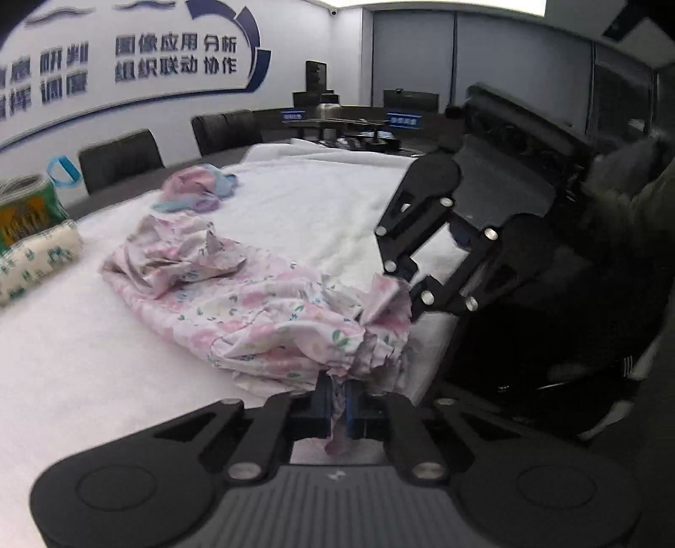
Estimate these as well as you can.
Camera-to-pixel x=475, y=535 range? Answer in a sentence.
The camera is 38 mm from pixel x=475, y=535.
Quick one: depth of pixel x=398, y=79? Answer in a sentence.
It's roughly 3466 mm from the lens.
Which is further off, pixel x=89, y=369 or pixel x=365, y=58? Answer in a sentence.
That's pixel x=365, y=58.
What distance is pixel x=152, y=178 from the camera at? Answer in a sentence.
The camera is 805 mm from pixel x=152, y=178.
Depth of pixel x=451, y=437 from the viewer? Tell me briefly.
Estimated at 74 mm.
